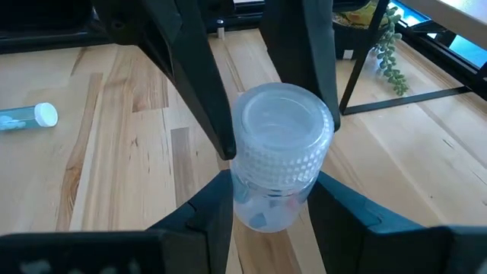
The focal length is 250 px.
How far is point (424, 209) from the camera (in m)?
0.217
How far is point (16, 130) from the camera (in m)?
0.269
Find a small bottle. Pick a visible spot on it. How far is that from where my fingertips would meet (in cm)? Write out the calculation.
Where the fingertips would meet: pixel (272, 179), depth ≈ 10.9 cm
Small bottle: pixel (36, 116), depth ≈ 25.5 cm
Ahead = object depth - fingertip depth = 25.5 - 10.9 = 14.6 cm
Right of the fingertips ≈ -23.3 cm
Down from the fingertips ≈ -4.0 cm
Distance = √(ahead² + right² + down²) = √(14.6² + (-23.3)² + (-4.0)²) = 27.8 cm
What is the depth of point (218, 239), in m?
0.071
